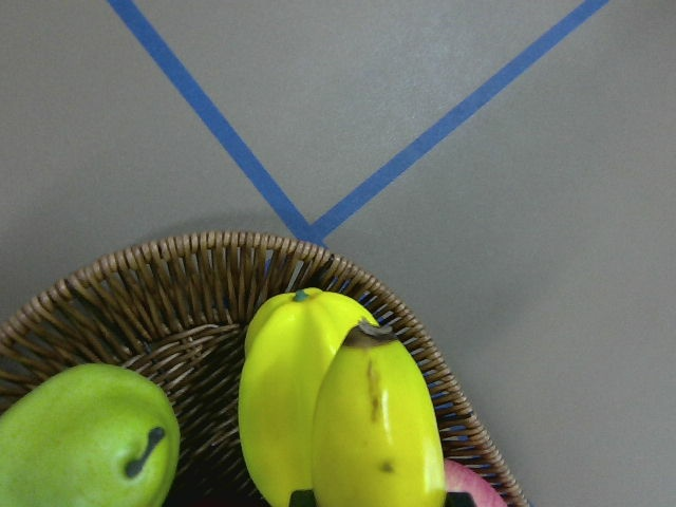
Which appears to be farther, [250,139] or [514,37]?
[514,37]

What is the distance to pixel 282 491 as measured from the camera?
0.172 m

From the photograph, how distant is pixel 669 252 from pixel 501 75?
0.549 ft

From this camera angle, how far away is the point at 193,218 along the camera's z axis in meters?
0.246

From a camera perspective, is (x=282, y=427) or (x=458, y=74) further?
(x=458, y=74)

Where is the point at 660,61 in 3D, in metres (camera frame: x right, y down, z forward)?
(0.220, -0.130, 0.331)

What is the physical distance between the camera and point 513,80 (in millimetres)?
299

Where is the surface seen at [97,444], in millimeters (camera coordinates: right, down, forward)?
(-79, 63, 159)

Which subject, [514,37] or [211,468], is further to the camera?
[514,37]

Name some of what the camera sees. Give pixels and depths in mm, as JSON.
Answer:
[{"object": "basket", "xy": [158, 275], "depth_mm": 211}, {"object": "green pear", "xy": [73, 433], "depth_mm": 160}]

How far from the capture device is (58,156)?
0.755ft

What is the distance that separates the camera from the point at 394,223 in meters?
0.275

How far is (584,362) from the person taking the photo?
306mm

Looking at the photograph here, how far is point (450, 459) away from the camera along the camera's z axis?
239 millimetres

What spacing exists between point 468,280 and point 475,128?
9.1 centimetres

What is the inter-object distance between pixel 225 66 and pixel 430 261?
0.153 m

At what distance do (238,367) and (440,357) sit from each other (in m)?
0.100

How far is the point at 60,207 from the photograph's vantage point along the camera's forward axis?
230 millimetres
